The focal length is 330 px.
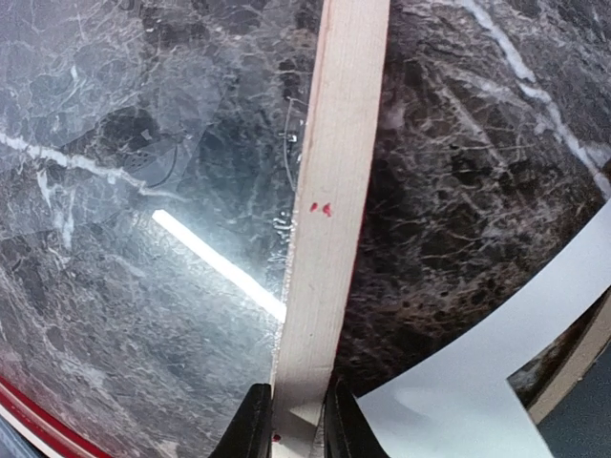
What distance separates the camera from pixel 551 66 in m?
0.074

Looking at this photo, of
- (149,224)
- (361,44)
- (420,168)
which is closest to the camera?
(361,44)

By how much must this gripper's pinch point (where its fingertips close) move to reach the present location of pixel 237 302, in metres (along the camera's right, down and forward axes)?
(-0.021, -0.027, 0.015)

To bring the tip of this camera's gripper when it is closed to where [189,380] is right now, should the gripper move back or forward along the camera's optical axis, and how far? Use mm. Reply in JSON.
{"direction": "forward", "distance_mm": 25}

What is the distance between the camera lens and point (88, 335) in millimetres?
130

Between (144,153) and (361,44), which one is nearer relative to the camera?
(361,44)

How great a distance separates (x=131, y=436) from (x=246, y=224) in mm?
138

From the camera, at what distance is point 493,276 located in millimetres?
89

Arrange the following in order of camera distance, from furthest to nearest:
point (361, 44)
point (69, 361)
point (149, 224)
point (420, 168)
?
point (69, 361) > point (149, 224) > point (420, 168) > point (361, 44)

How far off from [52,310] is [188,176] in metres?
0.114

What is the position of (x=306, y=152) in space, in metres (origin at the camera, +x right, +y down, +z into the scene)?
(0.002, -0.018, 0.075)

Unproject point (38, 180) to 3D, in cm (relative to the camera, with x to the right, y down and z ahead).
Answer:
(-12.8, -2.4, 12.6)

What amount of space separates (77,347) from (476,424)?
0.182m

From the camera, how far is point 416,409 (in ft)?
0.315

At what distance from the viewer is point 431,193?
0.090 metres

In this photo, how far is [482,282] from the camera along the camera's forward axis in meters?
0.090

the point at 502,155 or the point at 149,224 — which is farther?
the point at 149,224

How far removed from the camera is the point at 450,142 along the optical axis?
0.087 meters

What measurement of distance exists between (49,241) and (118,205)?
0.183 feet

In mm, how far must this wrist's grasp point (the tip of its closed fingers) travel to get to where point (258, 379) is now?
23

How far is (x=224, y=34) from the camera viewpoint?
9.7 centimetres

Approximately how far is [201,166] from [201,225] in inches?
0.78

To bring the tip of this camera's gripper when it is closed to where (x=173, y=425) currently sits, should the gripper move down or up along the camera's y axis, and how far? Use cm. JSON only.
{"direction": "down", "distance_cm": 3.9}

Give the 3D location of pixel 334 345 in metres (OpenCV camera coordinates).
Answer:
(0.010, 0.031, 0.082)

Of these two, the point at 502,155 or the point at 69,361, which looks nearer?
the point at 502,155

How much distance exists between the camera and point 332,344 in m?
0.082

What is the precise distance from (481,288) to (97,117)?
156mm
